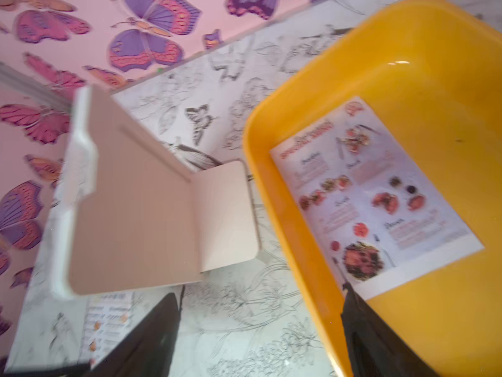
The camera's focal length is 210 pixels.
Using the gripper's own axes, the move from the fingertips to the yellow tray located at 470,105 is 22.9 cm right, 5.7 cm up and 18.2 cm forward.
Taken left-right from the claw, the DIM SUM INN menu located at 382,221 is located 14.0 cm right.
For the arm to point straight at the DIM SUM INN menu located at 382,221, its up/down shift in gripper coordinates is 5.6 cm down.
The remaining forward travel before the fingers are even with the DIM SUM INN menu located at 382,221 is 13.8 cm.
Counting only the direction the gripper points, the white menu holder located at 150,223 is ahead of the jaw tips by 11.9 cm.
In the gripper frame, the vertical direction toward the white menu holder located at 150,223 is down.
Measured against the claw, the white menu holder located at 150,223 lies left.
